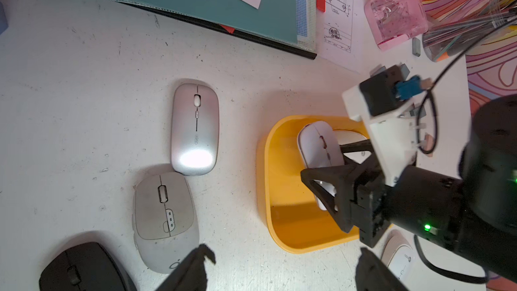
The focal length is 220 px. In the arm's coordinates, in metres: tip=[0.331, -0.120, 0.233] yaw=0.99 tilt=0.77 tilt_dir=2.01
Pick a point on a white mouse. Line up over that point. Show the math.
White mouse: at (320, 146)
Going straight down, the gripper lands at: (204, 205)
Offset right in the picture ≈ 0.123 m
Offset up in the picture ≈ 0.071 m
Picture right, in the arm's axes = (cos(yaw), sin(yaw)) = (cos(0.99), sin(0.99)) = (0.549, 0.836)
Picture up, in the arm's axes = (-sin(yaw), cos(yaw)) = (-0.836, 0.549)
Move = offset right × picture right + offset up × picture up = 0.123 × (0.549, 0.836) + 0.071 × (-0.836, 0.549) = (0.008, 0.142) m
Target = tip + move = (0.331, -0.120) + (0.008, 0.142) = (0.339, 0.022) m
Distance to move = √(0.008² + 0.142²) = 0.142 m
Already lined up (within 0.02 m)? 0.142 ≥ 0.02, so no
